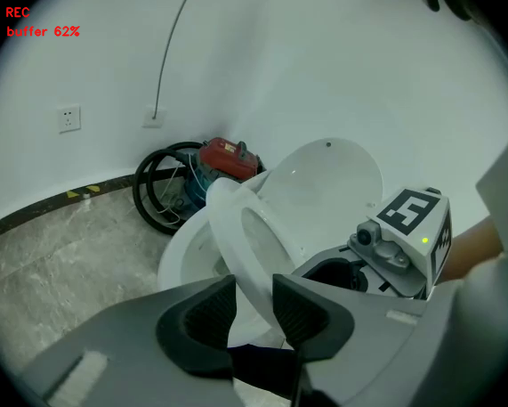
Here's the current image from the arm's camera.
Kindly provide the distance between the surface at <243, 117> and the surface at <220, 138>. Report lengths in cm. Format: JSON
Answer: {"result_cm": 34.2}
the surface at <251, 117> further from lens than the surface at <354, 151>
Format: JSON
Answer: {"result": true}
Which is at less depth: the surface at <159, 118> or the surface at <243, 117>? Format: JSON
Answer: {"result": "surface at <159, 118>"}
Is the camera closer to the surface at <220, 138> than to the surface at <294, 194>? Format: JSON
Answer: {"result": false}
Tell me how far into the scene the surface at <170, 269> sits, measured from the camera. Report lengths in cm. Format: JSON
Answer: {"result_cm": 21.2}
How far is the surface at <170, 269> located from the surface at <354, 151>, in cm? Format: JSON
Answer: {"result_cm": 58.8}
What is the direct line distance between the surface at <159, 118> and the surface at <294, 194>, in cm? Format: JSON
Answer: {"result_cm": 63.9}
